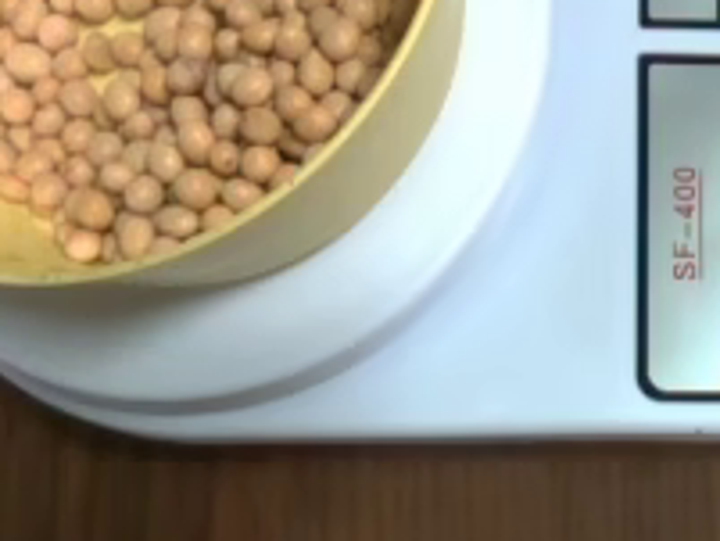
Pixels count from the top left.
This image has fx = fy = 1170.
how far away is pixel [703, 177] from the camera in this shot approx. 21.4 cm
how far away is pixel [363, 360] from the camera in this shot approx. 22.4 cm
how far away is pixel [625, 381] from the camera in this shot approx. 20.5 cm
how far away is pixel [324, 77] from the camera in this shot approx. 20.5 cm
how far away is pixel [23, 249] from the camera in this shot approx. 21.5 cm
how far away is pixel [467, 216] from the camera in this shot approx. 21.2 cm
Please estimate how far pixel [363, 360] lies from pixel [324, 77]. approx. 5.2 cm
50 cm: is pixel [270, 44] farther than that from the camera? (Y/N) N
